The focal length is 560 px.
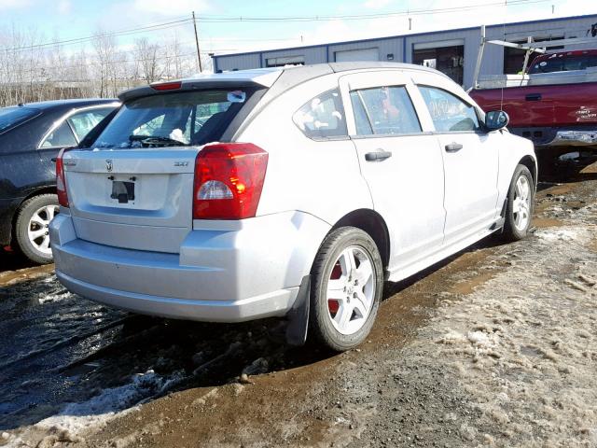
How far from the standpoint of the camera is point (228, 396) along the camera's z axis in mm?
3037

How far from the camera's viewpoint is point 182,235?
9.53 ft

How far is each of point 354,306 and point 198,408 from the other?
3.68 ft

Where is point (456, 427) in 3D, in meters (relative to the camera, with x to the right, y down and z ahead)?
(0.74, 0.95, 2.62)

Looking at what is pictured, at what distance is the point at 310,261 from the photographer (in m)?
3.06

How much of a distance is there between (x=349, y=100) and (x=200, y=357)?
1.88 metres

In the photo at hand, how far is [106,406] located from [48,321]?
1.57 m

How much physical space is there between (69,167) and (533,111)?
7112 millimetres

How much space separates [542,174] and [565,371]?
7.38 meters

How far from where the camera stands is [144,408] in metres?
2.96

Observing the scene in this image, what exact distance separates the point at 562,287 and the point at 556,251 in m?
1.03

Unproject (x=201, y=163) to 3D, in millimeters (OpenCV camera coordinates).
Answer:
(-488, -304, 2820)

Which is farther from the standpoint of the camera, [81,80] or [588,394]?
[81,80]

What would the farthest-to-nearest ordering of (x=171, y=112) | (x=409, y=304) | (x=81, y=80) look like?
(x=81, y=80) > (x=409, y=304) > (x=171, y=112)

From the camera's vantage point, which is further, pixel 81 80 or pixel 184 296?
pixel 81 80

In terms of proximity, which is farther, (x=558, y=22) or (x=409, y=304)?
(x=558, y=22)

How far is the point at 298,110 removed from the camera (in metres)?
3.20

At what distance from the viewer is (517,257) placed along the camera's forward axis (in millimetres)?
5117

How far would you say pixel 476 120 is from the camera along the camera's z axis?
488 cm

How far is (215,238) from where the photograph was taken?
2.81 m

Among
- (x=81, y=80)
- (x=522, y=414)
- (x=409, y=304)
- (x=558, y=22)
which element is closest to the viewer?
(x=522, y=414)

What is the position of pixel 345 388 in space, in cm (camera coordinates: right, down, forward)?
(26, 90, 304)

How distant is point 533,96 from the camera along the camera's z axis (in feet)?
27.6
